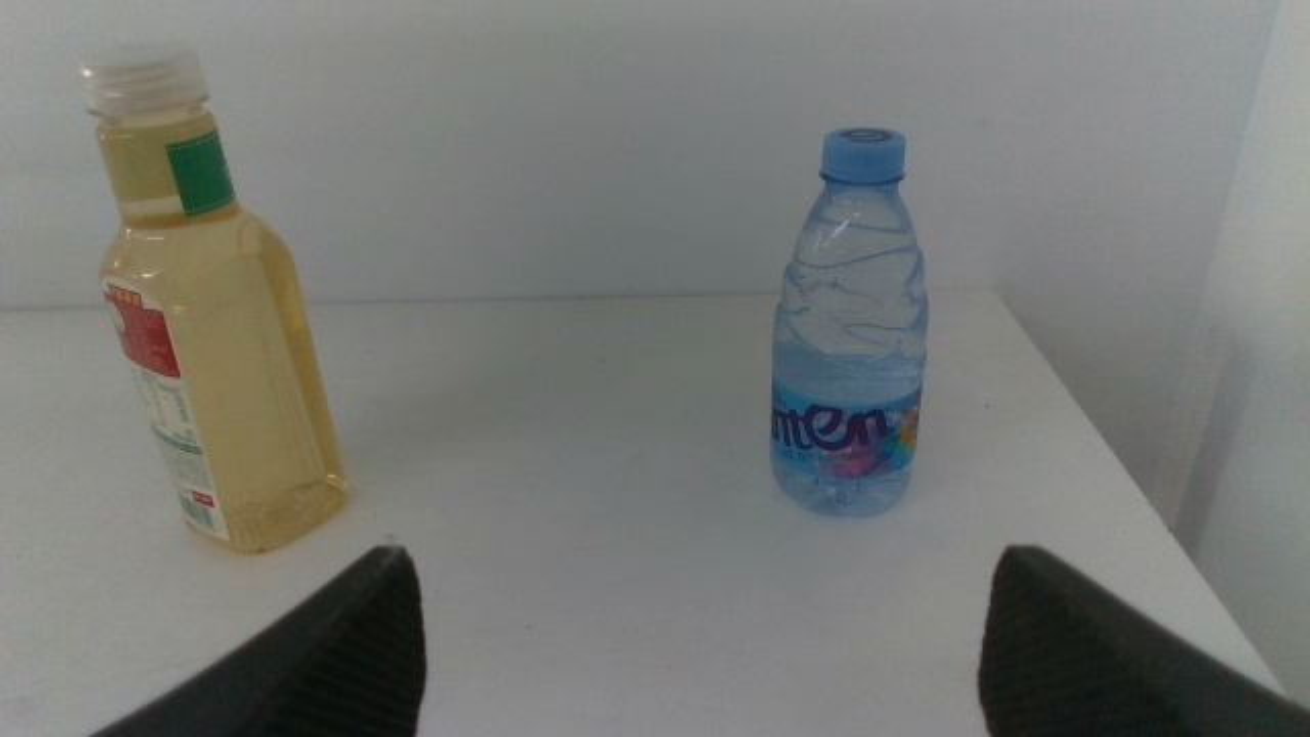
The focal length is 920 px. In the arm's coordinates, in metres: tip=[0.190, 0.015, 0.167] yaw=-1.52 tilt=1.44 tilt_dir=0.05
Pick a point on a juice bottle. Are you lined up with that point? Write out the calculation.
Juice bottle: at (215, 349)
Going straight down, the gripper lands: below the picture
Error right in the picture ≈ -0.177 m
Error up in the picture ≈ 0.228 m
Picture right, in the arm's axes = (cos(yaw), sin(yaw)) = (cos(-1.52), sin(-1.52)) = (0.051, -0.999)
Picture up, in the arm's axes = (-sin(yaw), cos(yaw)) = (0.999, 0.051)
Move = error right × picture right + error up × picture up = -0.177 × (0.051, -0.999) + 0.228 × (0.999, 0.051) = (0.219, 0.188) m
New position = tip + move = (0.190, 0.015) + (0.219, 0.188) = (0.409, 0.203) m
Distance to move = √(0.219² + 0.188²) = 0.289 m
Lined up (within 0.02 m)? 0.289 ≥ 0.02, so no
